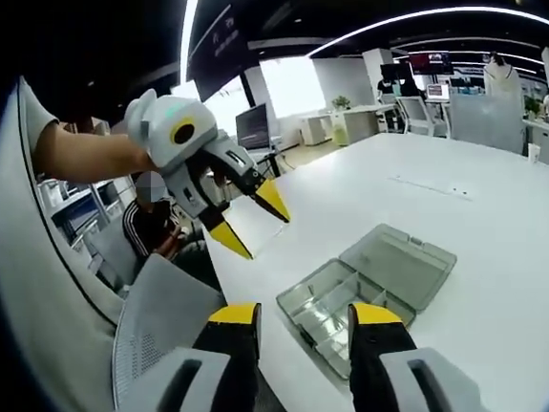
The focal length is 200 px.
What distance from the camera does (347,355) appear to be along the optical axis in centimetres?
19.4

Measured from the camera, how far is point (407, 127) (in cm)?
200.3

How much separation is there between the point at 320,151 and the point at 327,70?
8.980 ft

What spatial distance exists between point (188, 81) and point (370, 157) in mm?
3939

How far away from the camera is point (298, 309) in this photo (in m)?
0.290

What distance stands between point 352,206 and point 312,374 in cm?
41.3

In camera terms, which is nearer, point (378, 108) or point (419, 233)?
point (419, 233)

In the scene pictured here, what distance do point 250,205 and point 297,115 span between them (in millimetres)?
4641

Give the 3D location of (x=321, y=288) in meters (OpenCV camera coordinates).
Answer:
(0.075, 0.134, 0.304)

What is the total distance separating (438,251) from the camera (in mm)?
228

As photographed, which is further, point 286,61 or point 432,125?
point 286,61

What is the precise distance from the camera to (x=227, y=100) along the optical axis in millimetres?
3823

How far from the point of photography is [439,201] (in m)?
0.378

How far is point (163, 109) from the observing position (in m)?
0.146

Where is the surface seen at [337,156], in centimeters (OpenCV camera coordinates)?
(31.1, -25.2, 95.3)

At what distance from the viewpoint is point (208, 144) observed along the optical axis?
0.210m

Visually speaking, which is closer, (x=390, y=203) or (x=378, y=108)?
(x=390, y=203)
